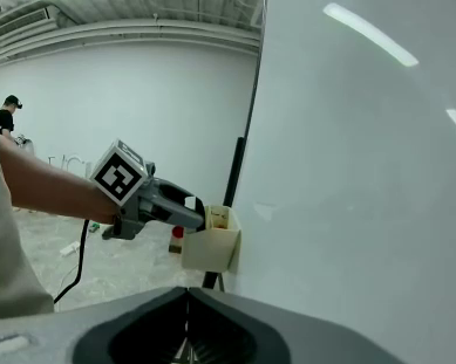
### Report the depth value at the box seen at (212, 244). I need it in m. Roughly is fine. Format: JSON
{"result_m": 0.3}

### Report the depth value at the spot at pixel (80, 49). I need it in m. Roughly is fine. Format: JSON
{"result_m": 1.8}

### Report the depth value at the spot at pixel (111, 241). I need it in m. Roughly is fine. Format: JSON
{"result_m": 1.5}

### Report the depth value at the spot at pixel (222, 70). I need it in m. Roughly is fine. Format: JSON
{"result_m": 2.3}

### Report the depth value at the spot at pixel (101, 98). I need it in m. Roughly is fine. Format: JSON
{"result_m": 2.0}

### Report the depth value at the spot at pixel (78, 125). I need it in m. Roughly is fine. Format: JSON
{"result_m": 2.0}

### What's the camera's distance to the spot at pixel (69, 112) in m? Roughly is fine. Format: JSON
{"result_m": 1.9}

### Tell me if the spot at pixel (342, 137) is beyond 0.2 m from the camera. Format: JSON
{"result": false}

